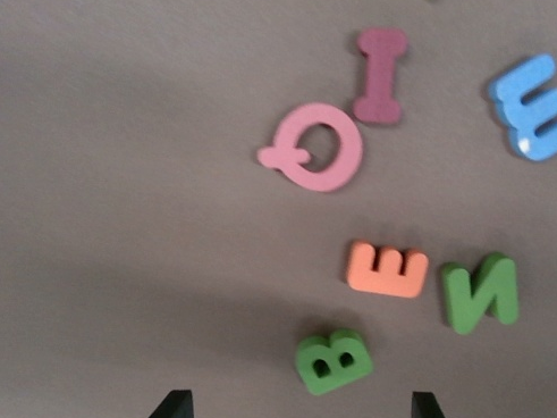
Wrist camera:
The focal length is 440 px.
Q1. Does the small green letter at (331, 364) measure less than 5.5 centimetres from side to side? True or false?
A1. true

